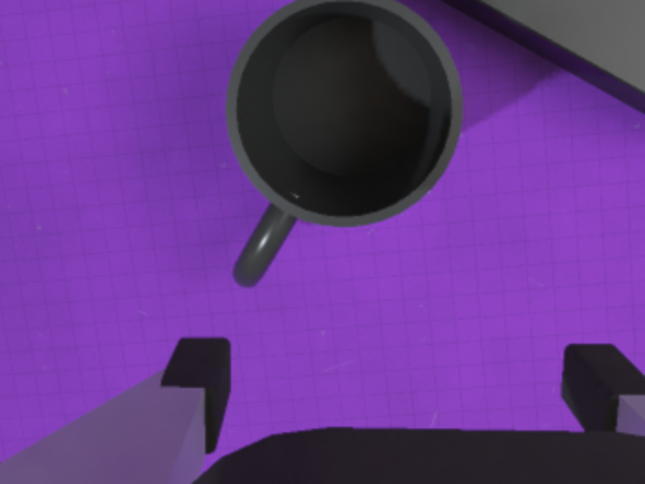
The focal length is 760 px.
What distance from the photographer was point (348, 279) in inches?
11.93

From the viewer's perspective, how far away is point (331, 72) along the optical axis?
280 mm

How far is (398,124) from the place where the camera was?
0.283 metres

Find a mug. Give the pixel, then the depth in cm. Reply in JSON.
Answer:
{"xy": [339, 117], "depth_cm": 28.4}

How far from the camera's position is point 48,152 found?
0.299 m

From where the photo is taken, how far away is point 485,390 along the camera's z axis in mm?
310

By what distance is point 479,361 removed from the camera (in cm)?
30.7
